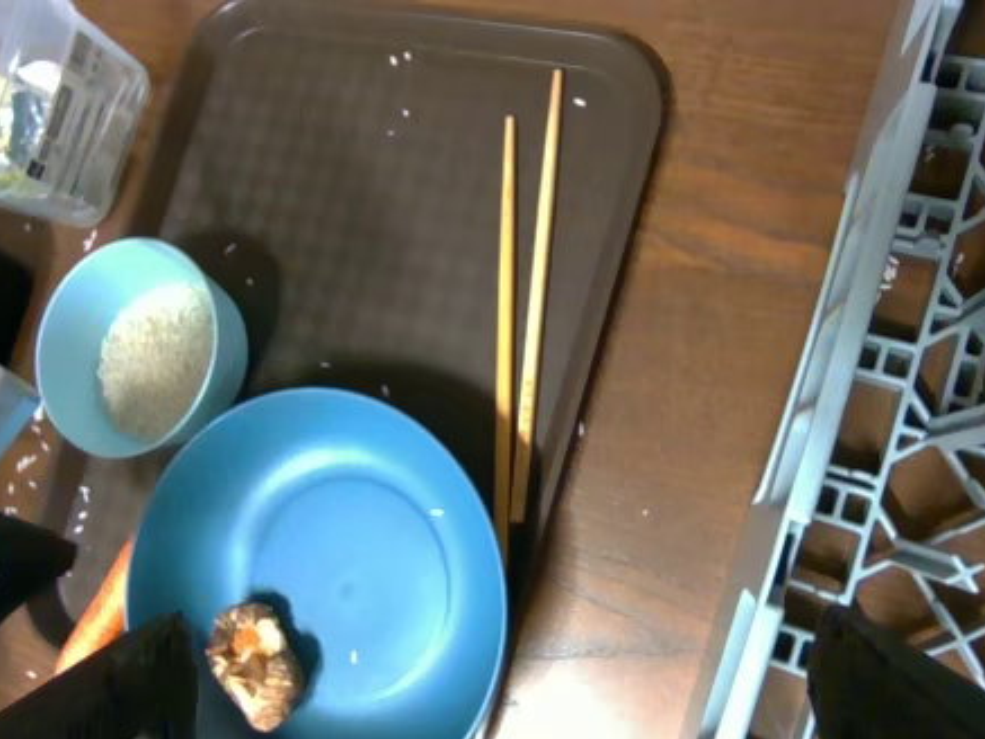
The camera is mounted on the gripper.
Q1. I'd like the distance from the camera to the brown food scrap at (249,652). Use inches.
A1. Depth: 14.7 inches.

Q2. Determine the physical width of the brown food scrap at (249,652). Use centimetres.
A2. Maybe 3.8 centimetres.

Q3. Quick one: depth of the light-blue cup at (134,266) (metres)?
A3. Somewhere near 0.421 metres.

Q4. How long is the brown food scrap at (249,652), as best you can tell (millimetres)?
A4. Approximately 64 millimetres.

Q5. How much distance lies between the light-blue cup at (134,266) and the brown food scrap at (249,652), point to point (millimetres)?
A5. Roughly 228 millimetres.

